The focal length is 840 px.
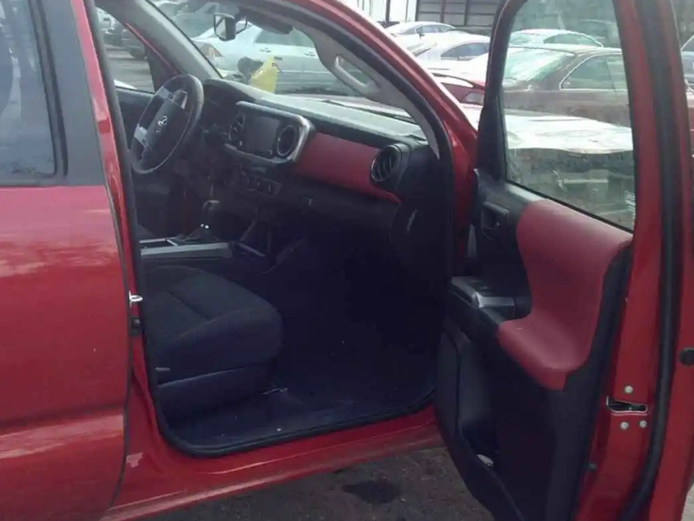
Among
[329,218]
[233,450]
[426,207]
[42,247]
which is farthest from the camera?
[329,218]

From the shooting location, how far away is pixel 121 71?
3.59 metres

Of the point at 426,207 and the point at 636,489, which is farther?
the point at 426,207

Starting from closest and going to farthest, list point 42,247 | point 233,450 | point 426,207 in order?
point 42,247, point 233,450, point 426,207

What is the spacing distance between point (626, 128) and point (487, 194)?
1.93 ft

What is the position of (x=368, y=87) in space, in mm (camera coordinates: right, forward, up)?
(79, 3098, 639)

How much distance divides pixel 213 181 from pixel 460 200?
4.61ft

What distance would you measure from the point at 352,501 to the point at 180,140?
1517 millimetres

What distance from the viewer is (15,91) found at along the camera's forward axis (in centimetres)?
173

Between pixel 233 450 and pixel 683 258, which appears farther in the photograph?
pixel 233 450

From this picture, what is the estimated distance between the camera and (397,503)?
2862mm

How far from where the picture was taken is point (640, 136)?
1.76 meters

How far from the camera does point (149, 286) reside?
2876 millimetres

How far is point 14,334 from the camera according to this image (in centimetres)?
164

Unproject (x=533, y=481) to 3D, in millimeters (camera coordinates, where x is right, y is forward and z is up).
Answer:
(448, 2046, -532)

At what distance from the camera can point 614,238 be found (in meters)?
1.86

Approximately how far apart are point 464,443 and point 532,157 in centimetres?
82

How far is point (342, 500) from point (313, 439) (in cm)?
59

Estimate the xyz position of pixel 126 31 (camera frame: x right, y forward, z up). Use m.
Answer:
(-0.98, 3.67, 1.02)

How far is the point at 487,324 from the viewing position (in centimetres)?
220

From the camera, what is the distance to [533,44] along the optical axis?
2.42m

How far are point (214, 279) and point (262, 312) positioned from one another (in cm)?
35

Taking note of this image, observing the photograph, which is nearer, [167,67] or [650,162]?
[650,162]
